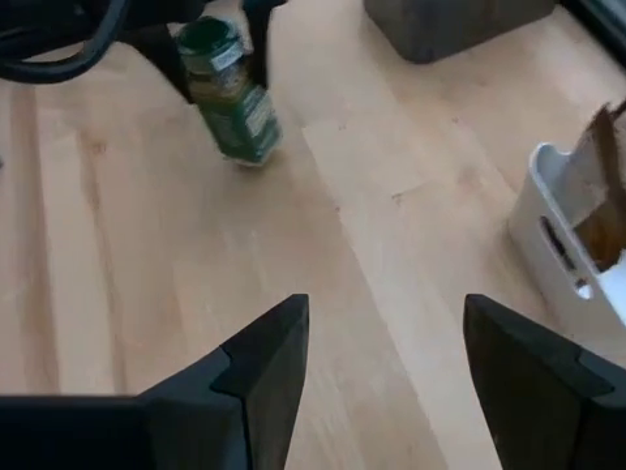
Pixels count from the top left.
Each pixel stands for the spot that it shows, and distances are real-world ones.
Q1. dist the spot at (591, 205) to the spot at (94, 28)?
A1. Going straight from the spot at (591, 205) to the spot at (94, 28) covers 30.4 centimetres.

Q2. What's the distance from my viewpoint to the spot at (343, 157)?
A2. The range from the camera to the spot at (343, 157) is 37.2 centimetres.

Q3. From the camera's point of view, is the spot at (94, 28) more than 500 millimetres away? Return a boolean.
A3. False

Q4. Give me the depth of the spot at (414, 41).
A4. The range from the camera to the spot at (414, 41) is 38.1 centimetres.

